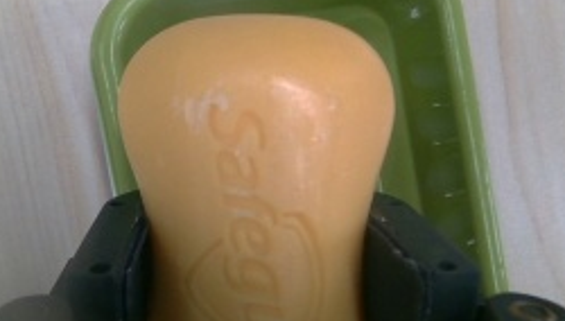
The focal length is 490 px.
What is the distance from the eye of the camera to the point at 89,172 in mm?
141

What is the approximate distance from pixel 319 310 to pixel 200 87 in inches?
1.59

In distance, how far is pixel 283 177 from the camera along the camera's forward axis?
0.249ft

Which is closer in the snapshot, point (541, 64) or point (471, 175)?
point (471, 175)

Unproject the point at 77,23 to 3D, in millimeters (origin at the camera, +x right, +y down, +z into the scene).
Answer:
(-61, -41, 143)

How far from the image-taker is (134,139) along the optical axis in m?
0.082

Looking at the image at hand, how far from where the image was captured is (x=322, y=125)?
3.06 inches

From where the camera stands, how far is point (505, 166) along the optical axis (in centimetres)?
17.5

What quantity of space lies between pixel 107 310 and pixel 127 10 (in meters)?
0.074

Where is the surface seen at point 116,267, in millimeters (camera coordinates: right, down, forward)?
(-24, 16, 69)

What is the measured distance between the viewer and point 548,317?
0.229ft

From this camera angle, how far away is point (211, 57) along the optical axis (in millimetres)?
77

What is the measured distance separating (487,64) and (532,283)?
0.245 feet

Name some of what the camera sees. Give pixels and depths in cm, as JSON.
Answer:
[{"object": "orange soap bar", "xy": [256, 209], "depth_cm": 7.6}, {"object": "green soap dish", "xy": [430, 73], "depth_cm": 13.9}]

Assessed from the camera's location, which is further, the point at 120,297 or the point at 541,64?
the point at 541,64

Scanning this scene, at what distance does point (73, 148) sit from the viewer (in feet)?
0.462

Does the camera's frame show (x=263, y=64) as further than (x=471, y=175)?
No

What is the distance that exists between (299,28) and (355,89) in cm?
1.4
